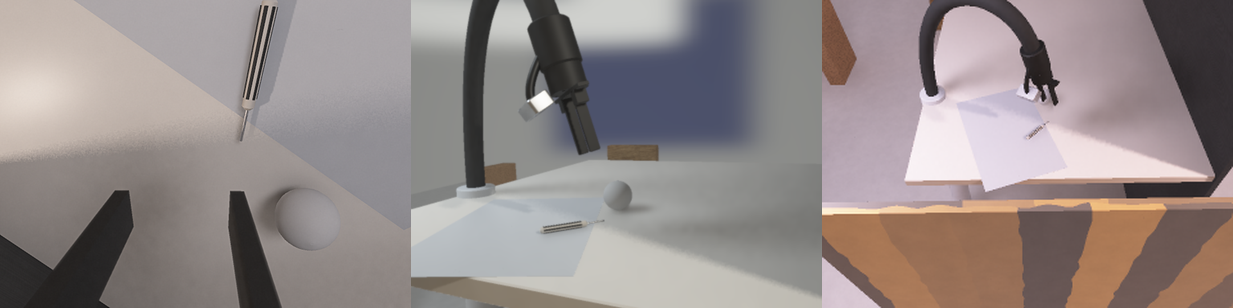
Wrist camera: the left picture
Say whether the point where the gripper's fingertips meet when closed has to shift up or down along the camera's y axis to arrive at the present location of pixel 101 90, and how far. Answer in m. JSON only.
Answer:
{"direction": "up", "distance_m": 0.083}

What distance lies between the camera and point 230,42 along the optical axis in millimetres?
168

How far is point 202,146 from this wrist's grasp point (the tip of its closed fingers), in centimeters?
13.5

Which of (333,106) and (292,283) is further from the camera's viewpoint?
(292,283)

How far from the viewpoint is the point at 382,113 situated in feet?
0.569

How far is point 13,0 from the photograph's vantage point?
0.182 metres

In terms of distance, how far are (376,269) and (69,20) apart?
0.416 meters

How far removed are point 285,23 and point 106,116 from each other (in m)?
0.182

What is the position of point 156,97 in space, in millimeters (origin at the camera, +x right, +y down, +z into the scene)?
(-46, -53, 203)

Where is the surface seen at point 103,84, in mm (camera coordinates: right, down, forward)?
(-97, -66, 207)

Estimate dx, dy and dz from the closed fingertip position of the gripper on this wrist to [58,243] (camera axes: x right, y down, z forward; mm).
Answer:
(-247, 135, 293)

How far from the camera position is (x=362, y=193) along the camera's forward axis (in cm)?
21.4

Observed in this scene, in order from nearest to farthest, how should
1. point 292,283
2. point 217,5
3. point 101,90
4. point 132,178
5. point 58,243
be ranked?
1. point 217,5
2. point 101,90
3. point 132,178
4. point 292,283
5. point 58,243

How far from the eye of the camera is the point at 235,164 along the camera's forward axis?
0.739ft

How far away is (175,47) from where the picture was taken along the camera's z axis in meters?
0.177

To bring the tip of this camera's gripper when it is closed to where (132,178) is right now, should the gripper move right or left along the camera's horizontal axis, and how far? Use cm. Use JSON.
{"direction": "left", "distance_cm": 7.9}

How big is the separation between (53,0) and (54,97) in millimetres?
87

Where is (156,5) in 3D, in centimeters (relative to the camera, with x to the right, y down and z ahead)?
(-3.7, -11.1, 16.4)

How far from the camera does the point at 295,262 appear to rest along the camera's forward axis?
289mm

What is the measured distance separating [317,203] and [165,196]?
0.550ft

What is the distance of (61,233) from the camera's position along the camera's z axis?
0.364 m

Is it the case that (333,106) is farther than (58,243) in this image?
No

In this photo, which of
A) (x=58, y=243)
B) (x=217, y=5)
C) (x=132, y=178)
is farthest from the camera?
(x=58, y=243)

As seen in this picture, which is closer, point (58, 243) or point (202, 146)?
point (202, 146)

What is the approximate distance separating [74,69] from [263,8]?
172 millimetres

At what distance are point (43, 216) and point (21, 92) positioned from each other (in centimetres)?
21.1

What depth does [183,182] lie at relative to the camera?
25.2 cm
